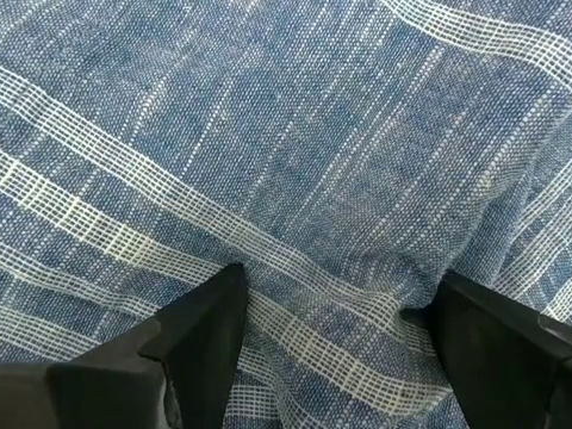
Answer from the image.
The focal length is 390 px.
**Question:** What distance is the point at (422, 321) from the camera at?
Options: 13.9cm | 19.5cm | 9.9cm
**Answer:** 9.9cm

**Question:** Need the closer of the point at (216, 250) and the point at (175, 347) to the camera.
Options: the point at (175, 347) | the point at (216, 250)
**Answer:** the point at (175, 347)

**Question:** What distance is the point at (449, 136) from the camera at?
Options: 8.8cm | 16.5cm
**Answer:** 8.8cm

